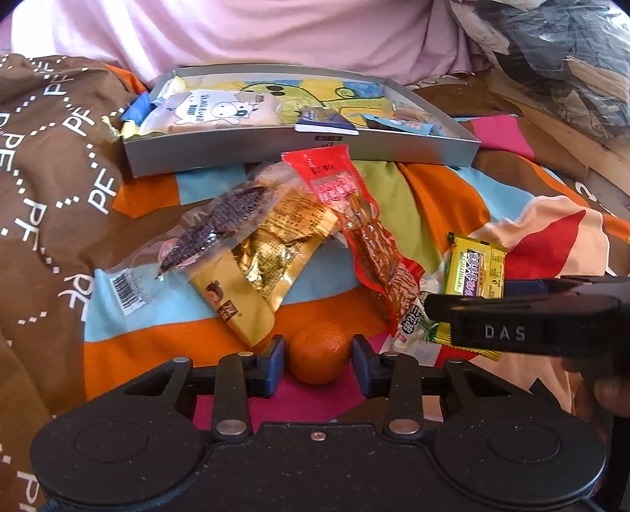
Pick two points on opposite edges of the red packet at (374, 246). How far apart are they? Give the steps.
Physical span: about 12.7 cm
Opposite edges: (312, 148), (411, 304)
Span in pixels = sqrt((411 - 312)^2 + (304 - 148)^2) = 185 px
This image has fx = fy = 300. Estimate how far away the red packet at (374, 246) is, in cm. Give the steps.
Distance from the camera = focal length * physical span / span in pixels = 300 * 12.7 / 185 = 20.6 cm
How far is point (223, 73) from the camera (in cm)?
34.8
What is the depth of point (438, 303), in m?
0.169
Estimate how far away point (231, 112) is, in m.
0.234
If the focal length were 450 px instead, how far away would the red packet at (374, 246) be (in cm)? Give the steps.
Distance from the camera = focal length * physical span / span in pixels = 450 * 12.7 / 185 = 30.9 cm
